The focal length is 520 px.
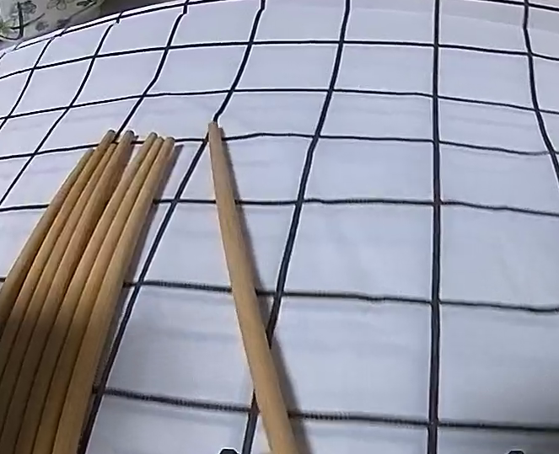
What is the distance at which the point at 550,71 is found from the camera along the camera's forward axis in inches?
8.79

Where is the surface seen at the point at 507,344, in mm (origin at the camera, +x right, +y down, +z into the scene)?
(63, 31, 130)

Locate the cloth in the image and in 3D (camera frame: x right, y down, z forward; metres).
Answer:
(539,277), at (0.078, 0.013, 0.143)

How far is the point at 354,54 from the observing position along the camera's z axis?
248 millimetres

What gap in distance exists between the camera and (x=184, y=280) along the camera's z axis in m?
0.164

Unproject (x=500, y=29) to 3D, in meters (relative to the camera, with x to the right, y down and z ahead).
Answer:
(0.107, -0.109, 0.240)

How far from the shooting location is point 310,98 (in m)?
0.230

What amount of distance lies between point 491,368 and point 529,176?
0.276ft

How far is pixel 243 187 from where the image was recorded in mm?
191

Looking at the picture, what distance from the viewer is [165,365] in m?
0.143

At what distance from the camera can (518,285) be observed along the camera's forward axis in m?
0.143

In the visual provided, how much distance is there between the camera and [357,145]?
20.0 cm

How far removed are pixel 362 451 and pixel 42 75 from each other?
0.931 feet

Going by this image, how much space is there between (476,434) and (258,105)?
0.169 meters

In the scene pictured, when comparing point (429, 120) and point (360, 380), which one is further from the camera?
point (429, 120)

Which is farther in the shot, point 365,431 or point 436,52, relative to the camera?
point 436,52

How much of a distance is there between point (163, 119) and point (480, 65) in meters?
0.150
